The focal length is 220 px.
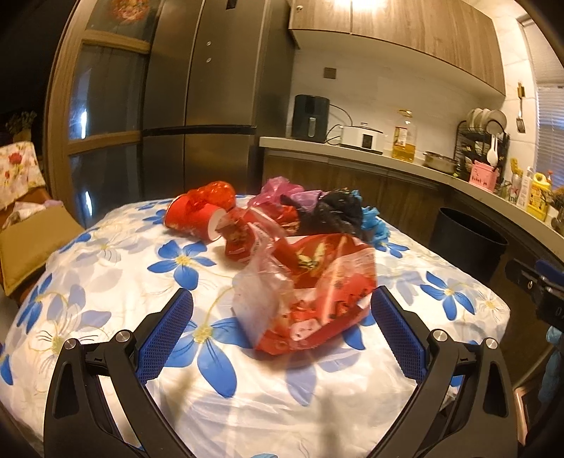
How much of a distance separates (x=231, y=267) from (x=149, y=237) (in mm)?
152

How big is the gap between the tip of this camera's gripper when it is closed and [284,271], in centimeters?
1.4

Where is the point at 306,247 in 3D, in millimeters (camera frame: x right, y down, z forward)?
(24, 15, 194)

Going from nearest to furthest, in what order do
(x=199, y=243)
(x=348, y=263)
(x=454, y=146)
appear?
(x=348, y=263)
(x=199, y=243)
(x=454, y=146)

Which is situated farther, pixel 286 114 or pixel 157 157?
pixel 286 114

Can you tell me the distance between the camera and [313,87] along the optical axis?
4.288 ft

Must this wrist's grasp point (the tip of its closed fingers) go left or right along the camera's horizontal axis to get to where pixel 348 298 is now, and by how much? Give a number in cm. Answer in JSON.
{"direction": "right", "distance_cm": 5.7}

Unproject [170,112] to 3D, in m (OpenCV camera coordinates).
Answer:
(-0.579, -0.618, 0.914)

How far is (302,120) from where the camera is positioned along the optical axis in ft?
3.89

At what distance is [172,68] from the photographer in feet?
2.65

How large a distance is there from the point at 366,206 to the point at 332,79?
3.242 ft

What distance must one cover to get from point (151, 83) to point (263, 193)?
1.16 meters

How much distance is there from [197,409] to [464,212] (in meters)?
1.08

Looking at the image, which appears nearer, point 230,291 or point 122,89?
point 230,291

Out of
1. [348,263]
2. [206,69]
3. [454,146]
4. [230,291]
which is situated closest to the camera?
[348,263]

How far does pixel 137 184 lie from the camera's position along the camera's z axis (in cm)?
116.9

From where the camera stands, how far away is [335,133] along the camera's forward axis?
132.1 centimetres

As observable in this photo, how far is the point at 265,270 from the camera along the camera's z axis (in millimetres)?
142

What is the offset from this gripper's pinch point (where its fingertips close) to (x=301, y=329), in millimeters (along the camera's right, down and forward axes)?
(15, 36, 13)

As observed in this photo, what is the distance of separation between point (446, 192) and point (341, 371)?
1119 mm

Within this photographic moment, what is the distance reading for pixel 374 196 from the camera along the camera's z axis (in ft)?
3.25

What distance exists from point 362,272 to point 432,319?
143 millimetres

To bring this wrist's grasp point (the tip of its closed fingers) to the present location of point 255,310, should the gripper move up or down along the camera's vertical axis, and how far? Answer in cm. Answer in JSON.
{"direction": "down", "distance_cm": 2.4}

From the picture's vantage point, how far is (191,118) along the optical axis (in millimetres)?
901

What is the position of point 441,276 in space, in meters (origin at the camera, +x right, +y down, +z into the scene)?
(0.278, 0.080, 0.295)

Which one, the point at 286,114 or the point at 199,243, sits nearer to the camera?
the point at 199,243

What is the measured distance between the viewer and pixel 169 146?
99.2cm
